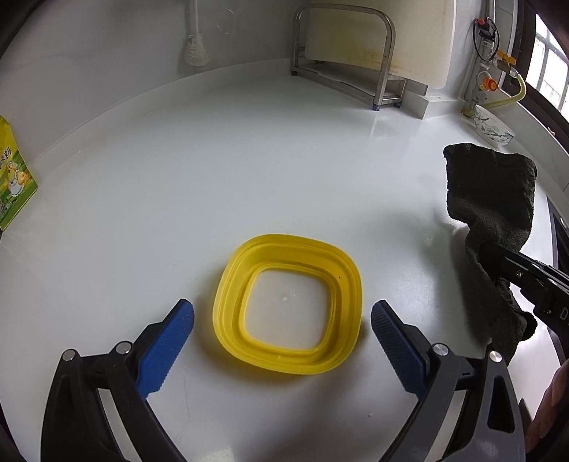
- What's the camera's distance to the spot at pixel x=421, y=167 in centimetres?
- 21 cm.
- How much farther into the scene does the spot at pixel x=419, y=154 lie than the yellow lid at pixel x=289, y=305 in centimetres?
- 10 cm.
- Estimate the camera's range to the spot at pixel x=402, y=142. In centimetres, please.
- 24 cm.
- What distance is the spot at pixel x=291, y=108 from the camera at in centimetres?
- 27 cm.
